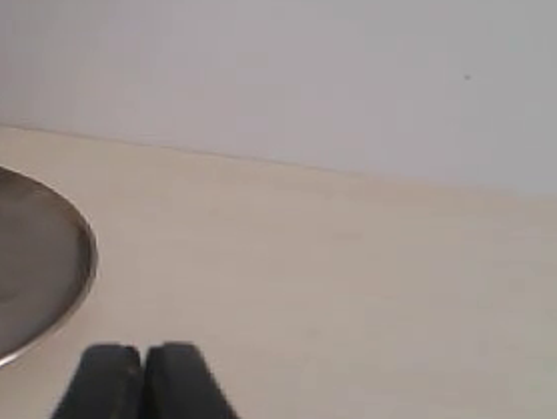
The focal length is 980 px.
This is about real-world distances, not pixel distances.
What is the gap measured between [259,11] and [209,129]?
0.313 feet

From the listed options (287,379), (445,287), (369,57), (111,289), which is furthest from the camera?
(369,57)

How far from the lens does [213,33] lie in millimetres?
670

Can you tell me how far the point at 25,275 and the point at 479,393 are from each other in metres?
0.24

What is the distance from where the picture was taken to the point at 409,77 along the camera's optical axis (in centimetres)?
67.6

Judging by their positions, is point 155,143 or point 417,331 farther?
point 155,143

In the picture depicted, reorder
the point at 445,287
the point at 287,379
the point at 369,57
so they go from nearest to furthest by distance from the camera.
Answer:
the point at 287,379
the point at 445,287
the point at 369,57

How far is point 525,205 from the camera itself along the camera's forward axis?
0.71m

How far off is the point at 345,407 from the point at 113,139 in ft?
1.03

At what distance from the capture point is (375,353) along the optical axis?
52.4 centimetres

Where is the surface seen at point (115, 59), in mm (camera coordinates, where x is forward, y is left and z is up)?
(685, 114, 106)

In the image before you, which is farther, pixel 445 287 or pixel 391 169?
pixel 391 169

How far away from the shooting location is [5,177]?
0.61 m

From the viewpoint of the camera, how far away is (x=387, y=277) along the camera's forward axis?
0.59 m

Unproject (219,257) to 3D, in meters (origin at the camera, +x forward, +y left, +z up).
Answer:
(0.589, 0.035, -0.029)

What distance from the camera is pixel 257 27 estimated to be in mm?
666

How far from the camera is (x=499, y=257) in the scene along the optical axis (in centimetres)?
63.6

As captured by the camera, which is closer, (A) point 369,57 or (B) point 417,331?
(B) point 417,331

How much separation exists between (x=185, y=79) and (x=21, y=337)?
0.874ft

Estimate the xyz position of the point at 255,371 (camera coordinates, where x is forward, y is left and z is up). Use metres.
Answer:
(0.495, 0.012, -0.079)

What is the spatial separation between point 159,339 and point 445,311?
0.538 ft

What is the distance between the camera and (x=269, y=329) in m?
0.53
